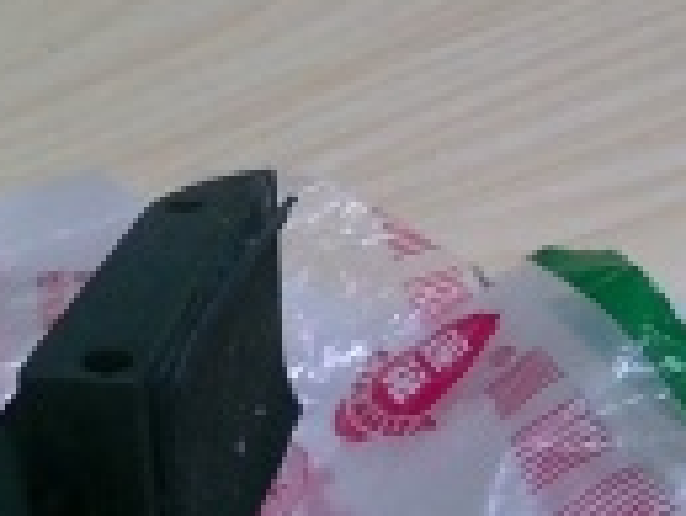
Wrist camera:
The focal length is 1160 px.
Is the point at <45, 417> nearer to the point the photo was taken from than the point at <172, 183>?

yes

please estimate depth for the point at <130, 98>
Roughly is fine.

Relative to the camera, the point at <130, 98> sits at a depth of 265 mm.

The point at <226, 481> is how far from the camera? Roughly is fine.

The point at <226, 481> has a depth from the camera of 89 mm.

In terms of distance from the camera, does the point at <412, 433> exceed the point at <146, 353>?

yes

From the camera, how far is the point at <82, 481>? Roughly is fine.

The point at <82, 481> is at a depth of 78 mm.

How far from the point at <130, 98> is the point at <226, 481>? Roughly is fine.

The distance of the point at <226, 481> from the point at <130, 98> is about 188 mm.

